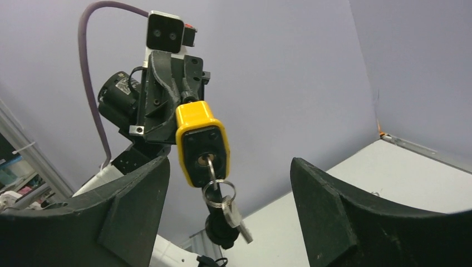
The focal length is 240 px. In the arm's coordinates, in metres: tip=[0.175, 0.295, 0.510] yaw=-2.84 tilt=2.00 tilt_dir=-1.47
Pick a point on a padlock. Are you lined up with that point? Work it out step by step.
Padlock: at (202, 142)
Where the gripper would land if lowered straight down: (229, 162)
Gap right in the image ≈ -0.007 m
Gap up in the image ≈ -0.005 m, after correcting for the viewing angle (in raw pixels, the point is above the landing spot)
Image right, in the arm's axes = (cos(yaw), sin(yaw)) = (cos(-2.84), sin(-2.84)) = (-0.955, -0.297)
Image up, in the arm's axes = (-sin(yaw), cos(yaw)) = (0.297, -0.955)
Move = gap right * image right + gap up * image up = -0.007 * (-0.955, -0.297) + (-0.005) * (0.297, -0.955) = (0.005, 0.007) m
Goal = tip + move = (0.175, 0.295) + (0.005, 0.007) = (0.180, 0.302) m
Length of the move = sqrt(0.005^2 + 0.007^2) = 0.009 m
Lined up (within 0.02 m)? 0.009 < 0.02, so yes
